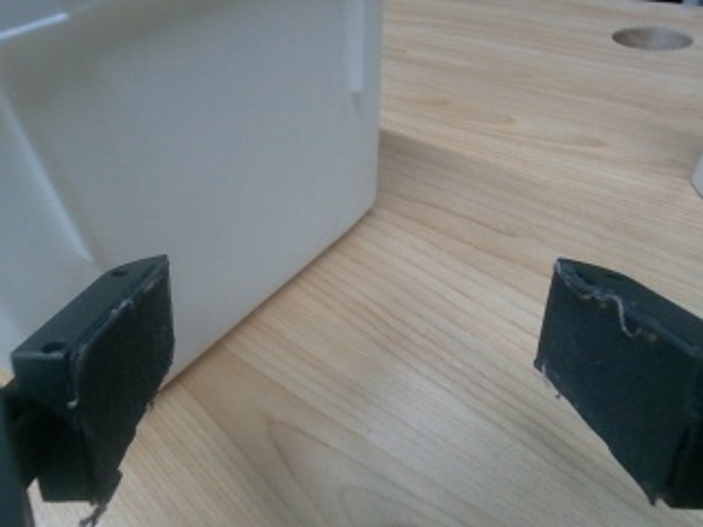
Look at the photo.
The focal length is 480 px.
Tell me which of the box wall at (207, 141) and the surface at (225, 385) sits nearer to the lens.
the box wall at (207, 141)
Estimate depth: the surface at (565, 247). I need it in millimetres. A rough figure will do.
roughly 205 mm
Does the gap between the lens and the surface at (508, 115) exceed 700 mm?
no
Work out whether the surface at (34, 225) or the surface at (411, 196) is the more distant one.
the surface at (411, 196)
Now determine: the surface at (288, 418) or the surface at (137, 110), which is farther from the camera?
the surface at (288, 418)
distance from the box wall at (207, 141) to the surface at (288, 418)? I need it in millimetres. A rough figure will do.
roughly 88 mm
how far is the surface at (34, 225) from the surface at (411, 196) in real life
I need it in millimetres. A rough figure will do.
roughly 171 mm
